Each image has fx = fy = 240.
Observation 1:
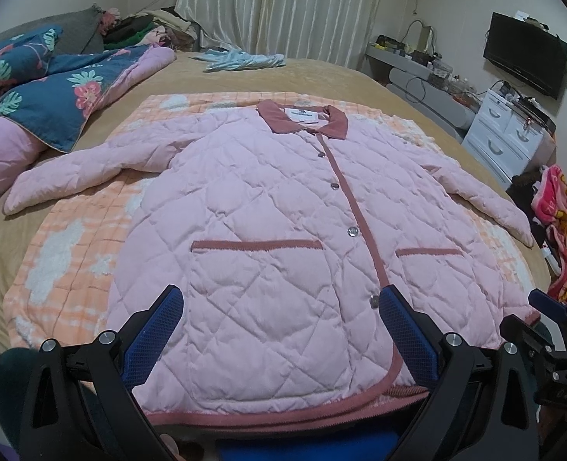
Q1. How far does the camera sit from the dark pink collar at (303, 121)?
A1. around 54.8 cm

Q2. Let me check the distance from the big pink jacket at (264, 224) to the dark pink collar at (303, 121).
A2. around 38.0 cm

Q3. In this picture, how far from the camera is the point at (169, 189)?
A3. around 29.8 cm

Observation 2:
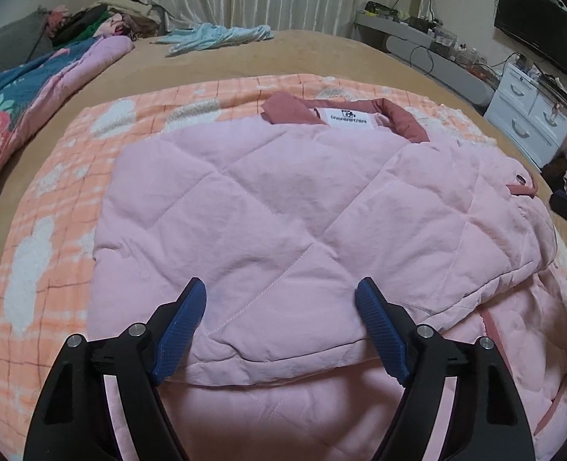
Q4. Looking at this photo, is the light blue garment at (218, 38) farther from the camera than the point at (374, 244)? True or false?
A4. true

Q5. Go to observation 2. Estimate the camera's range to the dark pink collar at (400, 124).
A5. around 29.3 cm

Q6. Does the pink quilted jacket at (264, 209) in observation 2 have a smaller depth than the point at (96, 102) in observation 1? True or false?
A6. true

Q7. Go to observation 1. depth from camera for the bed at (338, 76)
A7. around 113.9 cm

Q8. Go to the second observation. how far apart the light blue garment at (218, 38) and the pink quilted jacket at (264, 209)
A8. around 85.4 cm

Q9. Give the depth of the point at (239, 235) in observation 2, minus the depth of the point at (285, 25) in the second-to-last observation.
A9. -180.4 cm

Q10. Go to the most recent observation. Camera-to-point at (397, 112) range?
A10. around 30.6 cm

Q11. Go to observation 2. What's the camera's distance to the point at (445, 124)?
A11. around 38.0 cm

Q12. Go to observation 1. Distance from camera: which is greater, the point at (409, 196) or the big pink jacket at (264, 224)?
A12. the point at (409, 196)

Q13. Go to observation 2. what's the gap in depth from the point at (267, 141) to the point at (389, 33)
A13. around 128.4 cm

